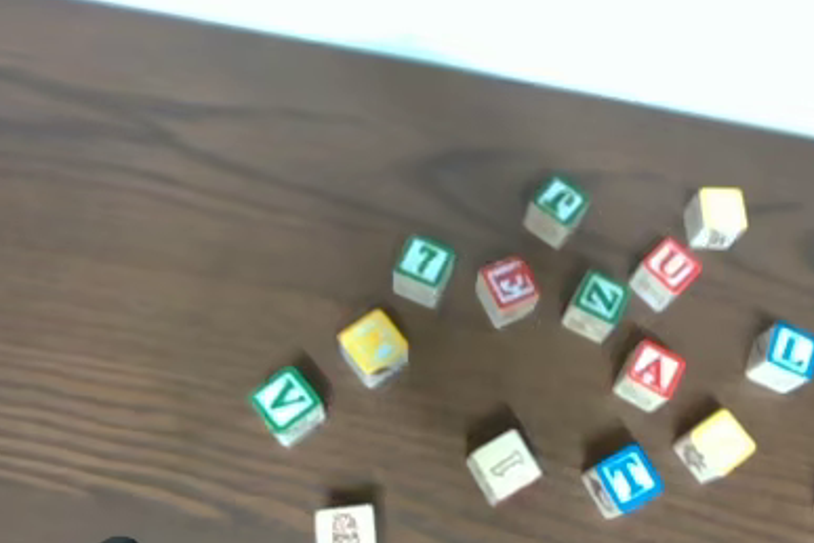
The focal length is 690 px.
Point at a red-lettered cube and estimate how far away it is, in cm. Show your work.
Pixel: (665, 274)
Edges: (640, 297), (686, 251)
Span in pixels = sqrt((686 - 640)^2 + (297 - 251)^2) = 65 px
True span ≈ 4.2 cm
Distance = focal length * true span / span in pixels = 690 * 4.2 / 65 = 44.6 cm
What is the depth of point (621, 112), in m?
0.524
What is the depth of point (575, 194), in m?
0.455
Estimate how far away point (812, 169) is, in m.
0.525
